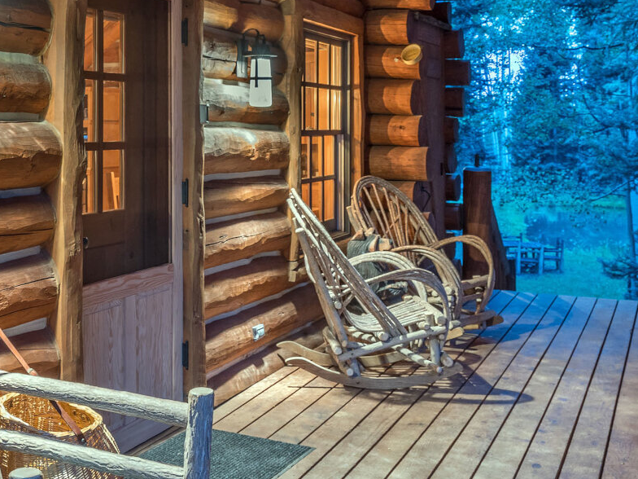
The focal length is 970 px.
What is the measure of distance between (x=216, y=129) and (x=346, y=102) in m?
2.13

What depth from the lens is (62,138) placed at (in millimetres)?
3388

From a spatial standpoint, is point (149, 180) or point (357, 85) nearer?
point (149, 180)

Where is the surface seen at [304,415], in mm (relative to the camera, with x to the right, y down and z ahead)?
(-73, 822, 4595)

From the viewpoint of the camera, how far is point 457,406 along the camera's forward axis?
4.84 meters

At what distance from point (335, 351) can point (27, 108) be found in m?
2.34

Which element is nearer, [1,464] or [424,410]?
[1,464]

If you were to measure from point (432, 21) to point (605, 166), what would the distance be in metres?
9.75

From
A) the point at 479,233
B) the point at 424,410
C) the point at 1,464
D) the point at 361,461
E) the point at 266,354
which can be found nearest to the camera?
the point at 1,464

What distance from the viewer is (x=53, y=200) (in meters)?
3.45

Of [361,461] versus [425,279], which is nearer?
[361,461]

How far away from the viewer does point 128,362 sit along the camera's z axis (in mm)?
4126

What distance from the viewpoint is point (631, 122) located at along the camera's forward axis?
16.3 metres

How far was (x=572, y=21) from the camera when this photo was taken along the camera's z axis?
16.7 metres

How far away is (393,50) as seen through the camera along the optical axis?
7052 millimetres

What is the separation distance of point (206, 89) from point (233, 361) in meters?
1.43

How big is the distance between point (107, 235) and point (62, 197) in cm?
55

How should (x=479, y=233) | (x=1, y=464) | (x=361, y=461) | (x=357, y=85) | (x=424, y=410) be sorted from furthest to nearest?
(x=479, y=233) → (x=357, y=85) → (x=424, y=410) → (x=361, y=461) → (x=1, y=464)

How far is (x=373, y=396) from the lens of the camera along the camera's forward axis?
16.3 ft

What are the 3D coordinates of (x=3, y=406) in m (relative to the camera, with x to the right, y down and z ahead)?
(-0.93, 0.49, 2.78)

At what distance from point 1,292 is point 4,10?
3.06 ft

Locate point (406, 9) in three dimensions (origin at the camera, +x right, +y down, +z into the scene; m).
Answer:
(0.61, -1.63, 7.04)

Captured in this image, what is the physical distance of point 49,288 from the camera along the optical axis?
3394 millimetres
